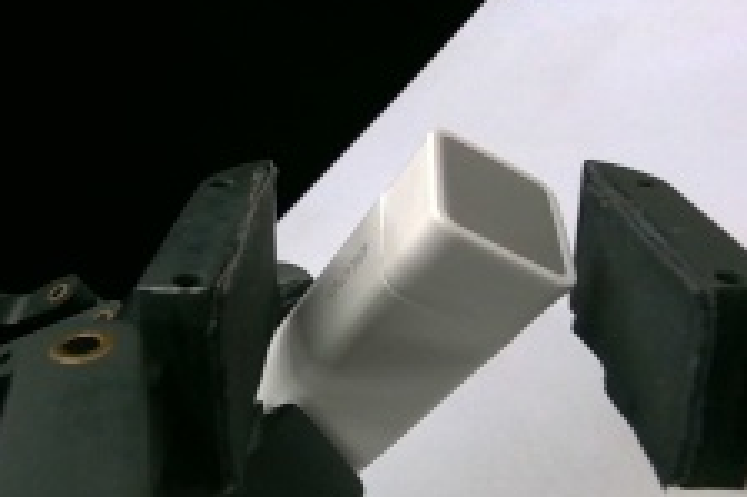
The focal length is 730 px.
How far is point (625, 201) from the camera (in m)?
0.09
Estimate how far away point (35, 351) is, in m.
0.07
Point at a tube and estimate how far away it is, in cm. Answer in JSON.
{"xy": [418, 285], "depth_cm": 9.1}
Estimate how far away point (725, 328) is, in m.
0.07
